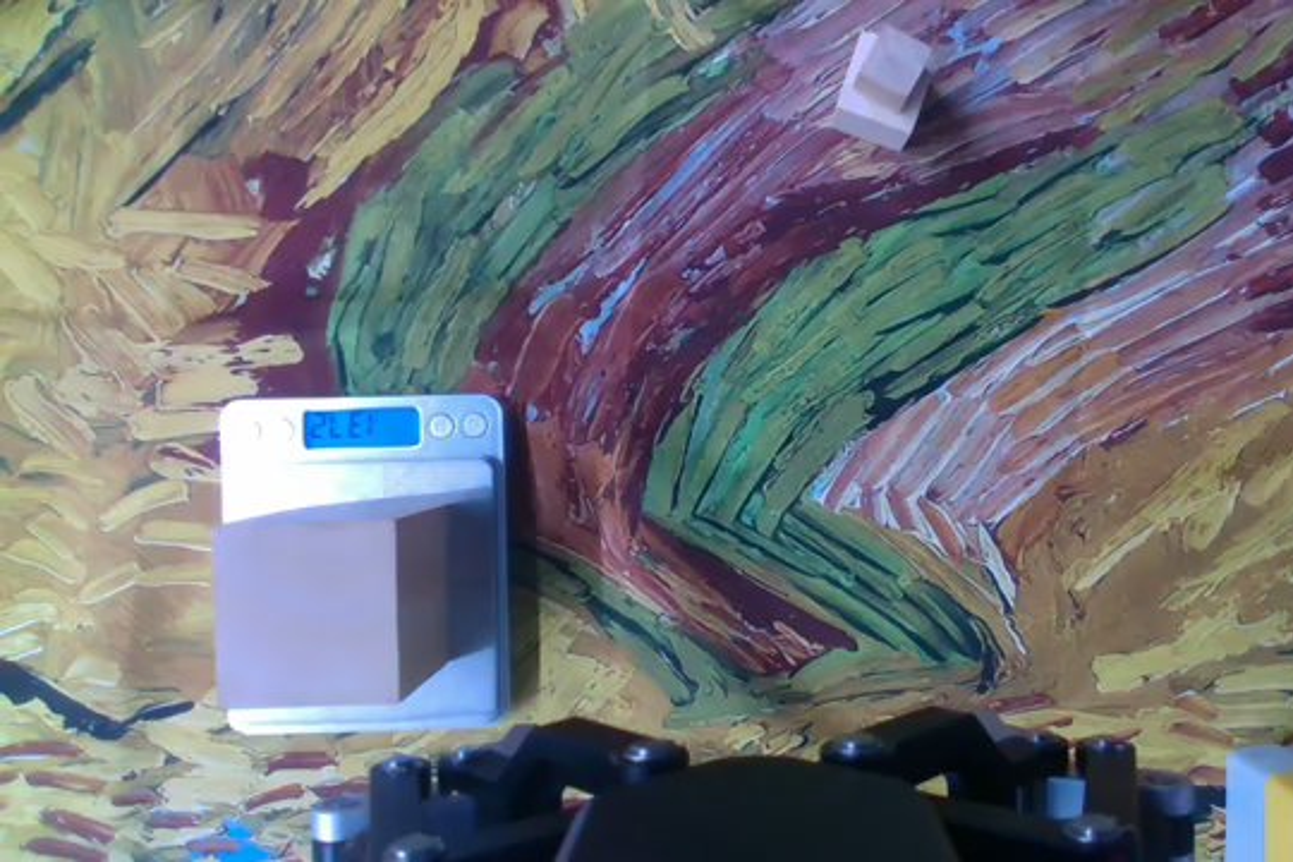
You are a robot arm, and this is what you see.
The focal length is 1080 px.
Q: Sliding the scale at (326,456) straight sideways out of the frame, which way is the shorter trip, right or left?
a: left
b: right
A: a: left
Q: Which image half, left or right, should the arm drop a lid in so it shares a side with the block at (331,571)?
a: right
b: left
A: b: left
